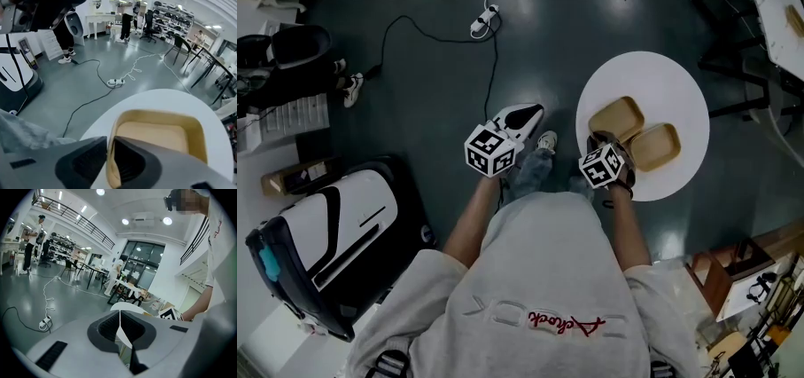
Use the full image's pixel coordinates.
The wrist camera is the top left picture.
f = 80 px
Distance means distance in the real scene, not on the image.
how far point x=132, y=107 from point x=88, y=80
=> ~111.0 centimetres
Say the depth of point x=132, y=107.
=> ~18.6 centimetres
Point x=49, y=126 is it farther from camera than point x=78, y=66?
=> No
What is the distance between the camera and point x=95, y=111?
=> ~87.4 centimetres
